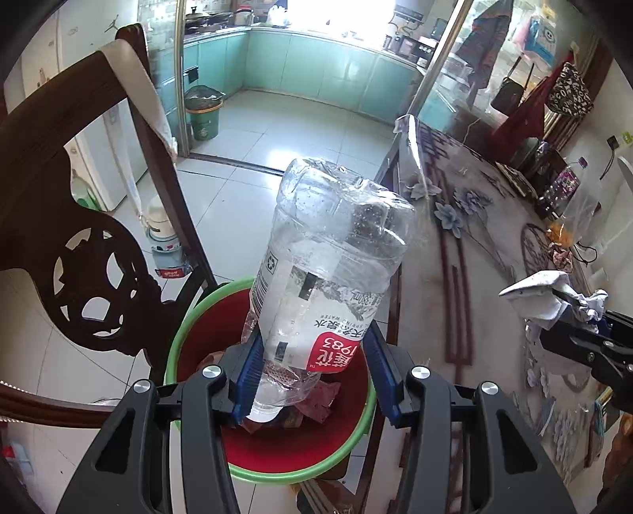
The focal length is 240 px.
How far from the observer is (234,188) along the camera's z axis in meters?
1.254

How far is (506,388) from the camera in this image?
197mm

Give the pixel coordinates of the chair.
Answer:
[79, 220]

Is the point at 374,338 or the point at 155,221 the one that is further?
the point at 155,221

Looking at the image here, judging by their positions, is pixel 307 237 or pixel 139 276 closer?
pixel 307 237

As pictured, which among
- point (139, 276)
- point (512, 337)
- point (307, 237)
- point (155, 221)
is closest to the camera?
point (307, 237)

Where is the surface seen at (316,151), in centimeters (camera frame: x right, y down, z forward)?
(-0.1, -81.3, 158.1)

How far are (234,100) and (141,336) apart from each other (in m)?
2.373

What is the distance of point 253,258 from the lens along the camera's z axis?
105.7 centimetres

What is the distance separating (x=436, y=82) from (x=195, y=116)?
1.453 meters

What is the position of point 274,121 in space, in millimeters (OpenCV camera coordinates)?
(-345, -1193, 1721)

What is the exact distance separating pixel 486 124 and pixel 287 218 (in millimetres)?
1257

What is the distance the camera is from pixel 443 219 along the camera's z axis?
0.311m

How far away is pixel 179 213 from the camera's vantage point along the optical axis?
0.337 meters

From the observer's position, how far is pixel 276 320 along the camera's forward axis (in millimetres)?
96

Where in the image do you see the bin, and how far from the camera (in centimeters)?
[190,332], 25.0 centimeters

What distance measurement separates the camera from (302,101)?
2.051m

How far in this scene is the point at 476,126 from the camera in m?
0.818
